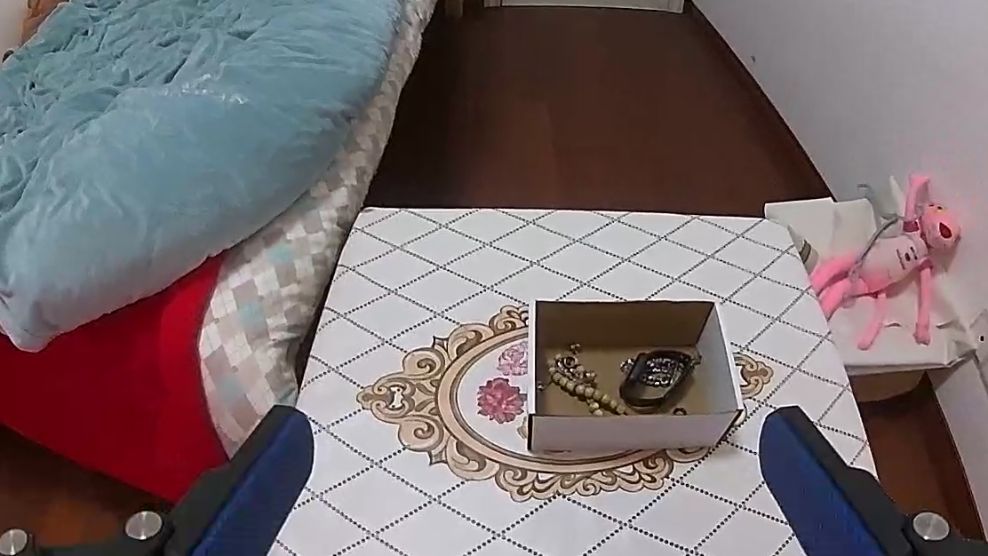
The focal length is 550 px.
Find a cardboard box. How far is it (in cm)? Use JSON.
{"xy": [615, 330], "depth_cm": 52.0}
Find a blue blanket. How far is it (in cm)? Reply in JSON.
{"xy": [165, 114], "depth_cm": 52.2}
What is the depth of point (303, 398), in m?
0.483
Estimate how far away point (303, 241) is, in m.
0.622
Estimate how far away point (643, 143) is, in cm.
157.3
